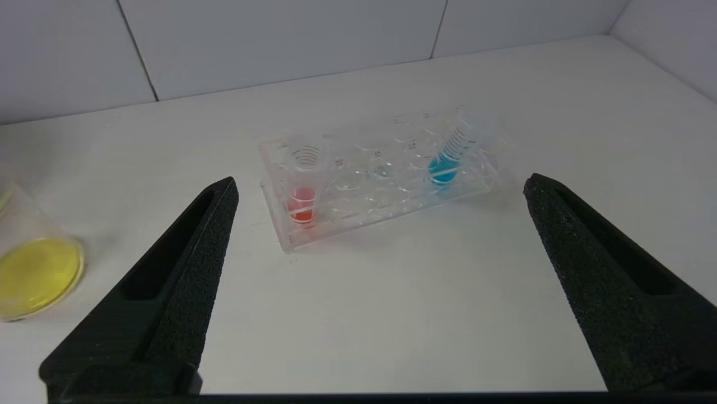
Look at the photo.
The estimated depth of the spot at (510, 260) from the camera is 36.5 cm.
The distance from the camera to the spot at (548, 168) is 45.3 cm.
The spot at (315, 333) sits 30.4 cm from the camera.
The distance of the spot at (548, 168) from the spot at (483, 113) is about 11.8 cm.
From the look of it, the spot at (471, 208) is 40.2 cm from the camera.
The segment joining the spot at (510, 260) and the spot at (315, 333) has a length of 20.6 cm.
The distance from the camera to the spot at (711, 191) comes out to 45.5 cm.
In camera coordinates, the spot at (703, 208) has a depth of 43.6 cm.
